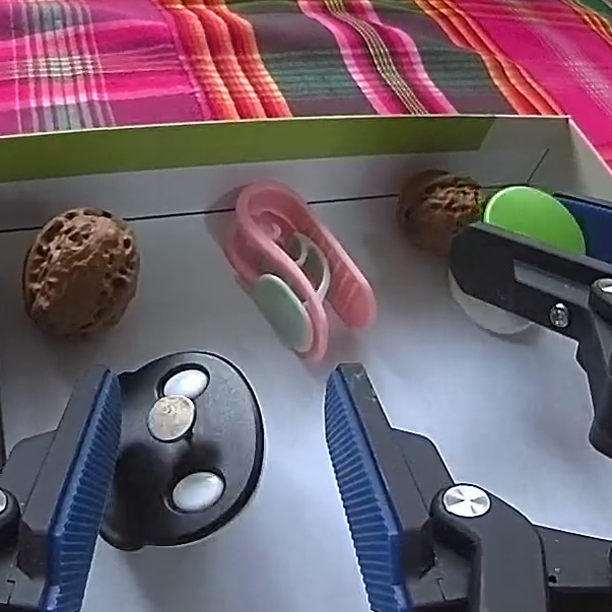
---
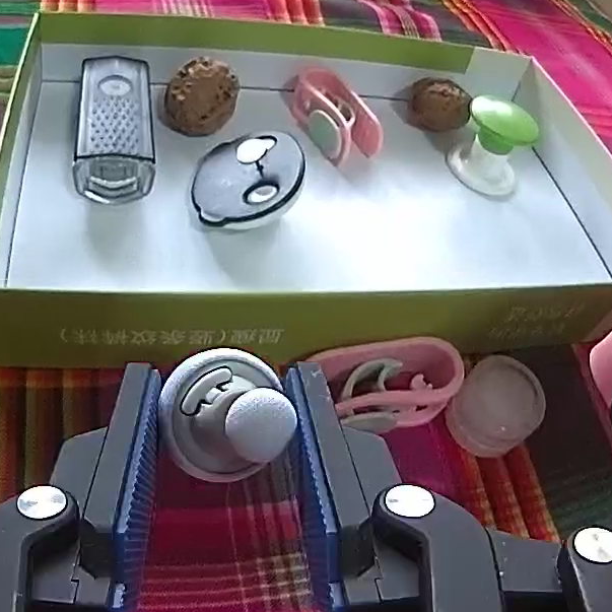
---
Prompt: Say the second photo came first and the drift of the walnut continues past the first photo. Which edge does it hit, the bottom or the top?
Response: The bottom.

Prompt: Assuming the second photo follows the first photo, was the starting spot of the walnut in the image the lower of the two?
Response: Yes.

